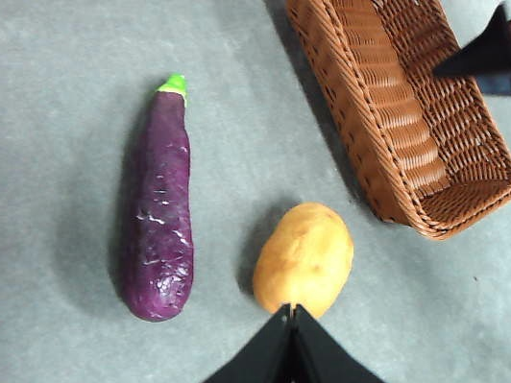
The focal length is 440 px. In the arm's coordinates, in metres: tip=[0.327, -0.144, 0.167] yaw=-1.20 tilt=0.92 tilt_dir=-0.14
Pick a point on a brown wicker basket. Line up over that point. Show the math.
Brown wicker basket: at (432, 160)
Where the gripper would land: (148, 368)
Offset right in the picture ≈ 0.267 m
Offset up in the picture ≈ 0.224 m
Picture right, in the arm's axes = (cos(yaw), sin(yaw)) = (cos(-1.20), sin(-1.20)) = (0.362, -0.932)
Picture up, in the arm's axes = (-sin(yaw), cos(yaw)) = (0.932, 0.362)
Move = offset right × picture right + offset up × picture up = 0.267 × (0.362, -0.932) + 0.224 × (0.932, 0.362) = (0.305, -0.168) m
New position = tip + move = (0.327, -0.144) + (0.305, -0.168) = (0.632, -0.312) m
Length of the move = √(0.305² + (-0.168)²) = 0.348 m
Already lined up (within 0.02 m)? 0.348 ≥ 0.02, so no
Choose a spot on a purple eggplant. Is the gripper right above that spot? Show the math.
Purple eggplant: at (157, 237)
Where the gripper would land: (148, 368)
Offset right in the picture ≈ -0.016 m (as if seen from straight overhead; perspective puts the point's pixel right of the landing spot)
Offset up in the picture ≈ 0.061 m
Picture right, in the arm's axes = (cos(yaw), sin(yaw)) = (cos(-1.20), sin(-1.20)) = (0.362, -0.932)
Picture up, in the arm's axes = (-sin(yaw), cos(yaw)) = (0.932, 0.362)
Move = offset right × picture right + offset up × picture up = -0.016 × (0.362, -0.932) + 0.061 × (0.932, 0.362) = (0.051, 0.037) m
New position = tip + move = (0.327, -0.144) + (0.051, 0.037) = (0.378, -0.107) m
Length of the move = √(0.051² + 0.037²) = 0.063 m
Lined up (within 0.02 m)? 0.063 ≥ 0.02, so no
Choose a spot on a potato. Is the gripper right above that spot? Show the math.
Potato: at (304, 263)
Where the gripper would land: (148, 368)
Offset right in the picture ≈ 0.073 m
Offset up in the picture ≈ 0.061 m
Picture right, in the arm's axes = (cos(yaw), sin(yaw)) = (cos(-1.20), sin(-1.20)) = (0.362, -0.932)
Picture up, in the arm's axes = (-sin(yaw), cos(yaw)) = (0.932, 0.362)
Move = offset right × picture right + offset up × picture up = 0.073 × (0.362, -0.932) + 0.061 × (0.932, 0.362) = (0.083, -0.046) m
New position = tip + move = (0.327, -0.144) + (0.083, -0.046) = (0.410, -0.190) m
Length of the move = √(0.083² + (-0.046)²) = 0.095 m
Lined up (within 0.02 m)? 0.095 ≥ 0.02, so no
